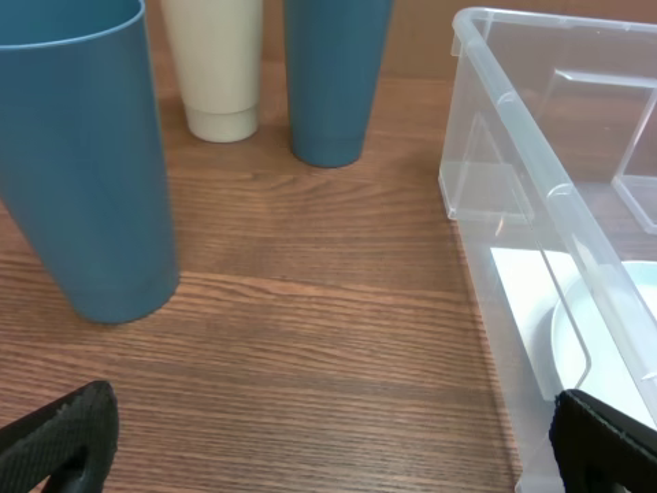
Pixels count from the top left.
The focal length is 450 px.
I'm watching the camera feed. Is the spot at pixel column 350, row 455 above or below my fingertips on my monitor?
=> In the image, the spot at pixel column 350, row 455 is below the fingertips.
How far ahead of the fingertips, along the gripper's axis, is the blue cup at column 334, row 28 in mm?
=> 283 mm forward.
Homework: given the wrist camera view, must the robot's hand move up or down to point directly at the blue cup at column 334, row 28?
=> Move the hand up.
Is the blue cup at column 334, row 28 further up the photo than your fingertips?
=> Yes.
